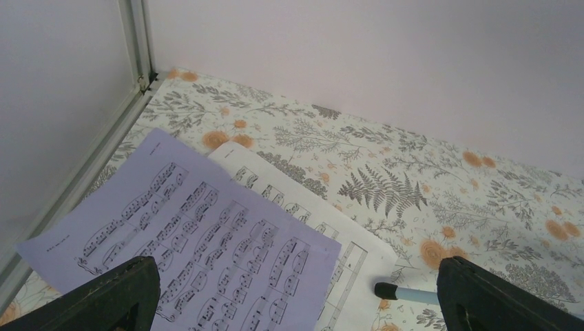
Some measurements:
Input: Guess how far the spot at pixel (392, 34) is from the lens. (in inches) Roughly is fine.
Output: Roughly 18 in.
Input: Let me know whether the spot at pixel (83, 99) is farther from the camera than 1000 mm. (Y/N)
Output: N
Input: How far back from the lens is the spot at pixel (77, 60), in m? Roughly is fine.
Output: Close to 0.38 m.
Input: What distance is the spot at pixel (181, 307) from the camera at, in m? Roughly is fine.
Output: Roughly 0.31 m from the viewpoint.
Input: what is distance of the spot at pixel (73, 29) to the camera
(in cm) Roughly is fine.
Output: Its depth is about 35 cm.
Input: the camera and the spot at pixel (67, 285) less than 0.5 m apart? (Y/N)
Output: Y
